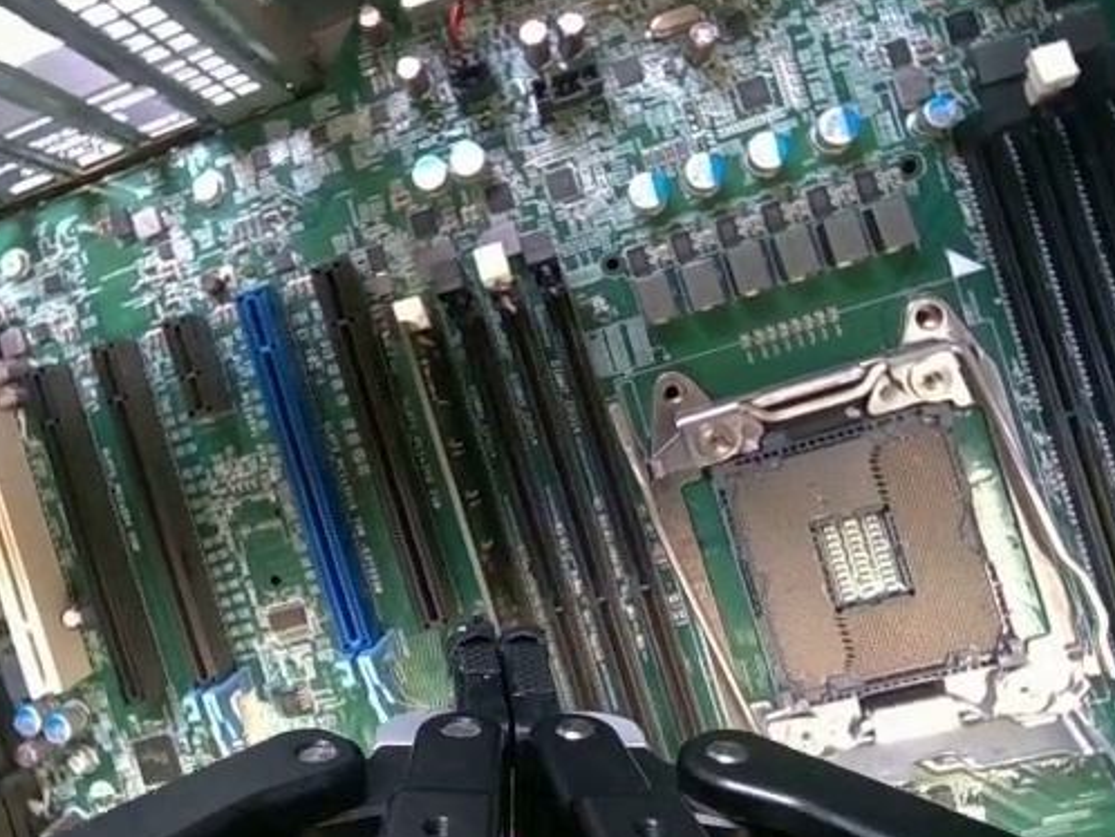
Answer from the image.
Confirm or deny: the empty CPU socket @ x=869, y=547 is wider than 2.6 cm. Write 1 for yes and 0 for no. 1
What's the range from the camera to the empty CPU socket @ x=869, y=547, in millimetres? 195 mm.
